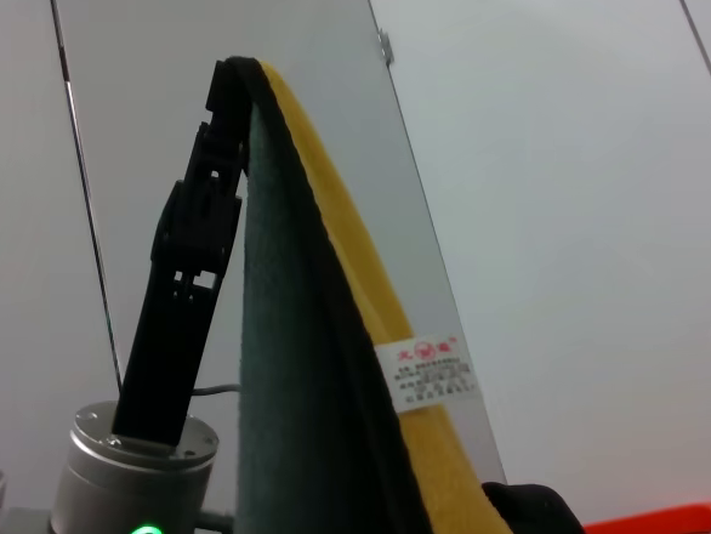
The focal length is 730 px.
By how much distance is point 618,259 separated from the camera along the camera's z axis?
2.372 ft

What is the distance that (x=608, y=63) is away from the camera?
2.316ft

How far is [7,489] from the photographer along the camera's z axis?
2.246 ft

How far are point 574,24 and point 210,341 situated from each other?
49.8cm

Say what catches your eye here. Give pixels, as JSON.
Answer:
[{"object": "white care label", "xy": [427, 371]}]

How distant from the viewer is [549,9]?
758mm

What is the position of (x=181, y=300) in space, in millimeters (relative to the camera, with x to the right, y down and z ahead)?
(-69, 13, 292)

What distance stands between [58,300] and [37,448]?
0.146 meters

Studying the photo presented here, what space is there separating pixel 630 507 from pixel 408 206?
17.28 inches

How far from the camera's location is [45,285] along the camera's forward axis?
75.1cm

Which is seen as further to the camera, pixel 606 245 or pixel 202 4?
pixel 202 4

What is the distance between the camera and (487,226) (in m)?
0.882

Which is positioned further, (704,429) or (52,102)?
(52,102)

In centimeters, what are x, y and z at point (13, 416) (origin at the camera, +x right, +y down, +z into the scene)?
(-32.2, 14.2, 70.5)

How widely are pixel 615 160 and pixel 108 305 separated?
0.530 m

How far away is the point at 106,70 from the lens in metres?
0.839

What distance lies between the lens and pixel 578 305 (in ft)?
2.545
